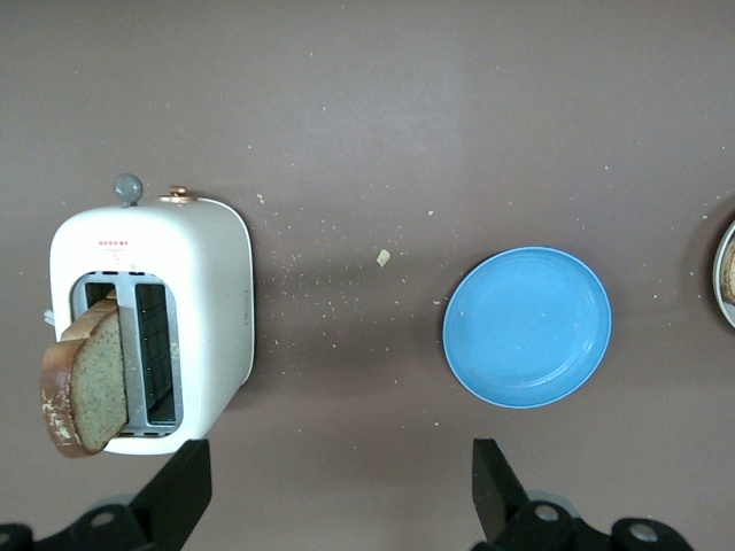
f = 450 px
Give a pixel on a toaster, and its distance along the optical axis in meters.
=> column 172, row 300, 0.367 m
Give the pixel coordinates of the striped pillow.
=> I don't see the striped pillow anywhere in the frame.
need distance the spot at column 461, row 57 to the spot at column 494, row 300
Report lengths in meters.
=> about 0.274 m
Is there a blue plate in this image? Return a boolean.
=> true
